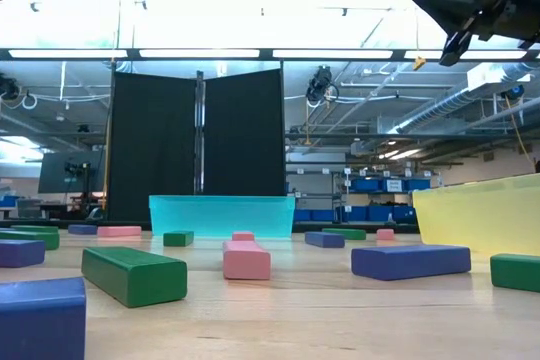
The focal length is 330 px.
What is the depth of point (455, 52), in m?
0.417
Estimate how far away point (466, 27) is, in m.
0.399
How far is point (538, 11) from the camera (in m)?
0.334
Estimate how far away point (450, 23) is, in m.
0.381
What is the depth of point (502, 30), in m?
0.361
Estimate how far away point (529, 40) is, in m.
0.360
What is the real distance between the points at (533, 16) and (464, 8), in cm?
6.4
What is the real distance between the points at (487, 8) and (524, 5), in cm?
3.1
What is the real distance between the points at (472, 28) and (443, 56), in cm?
4.8
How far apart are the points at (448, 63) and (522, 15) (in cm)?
10.2
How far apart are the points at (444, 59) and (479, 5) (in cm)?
9.2
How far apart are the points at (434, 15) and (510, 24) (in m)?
0.075
